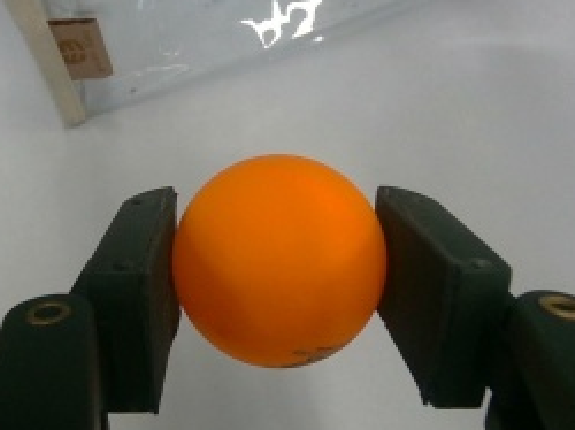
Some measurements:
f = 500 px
I'm curious how wide the orange ball is.
=> ~4.0 cm.
Find the depth of the orange ball.
=> ~8.9 cm.
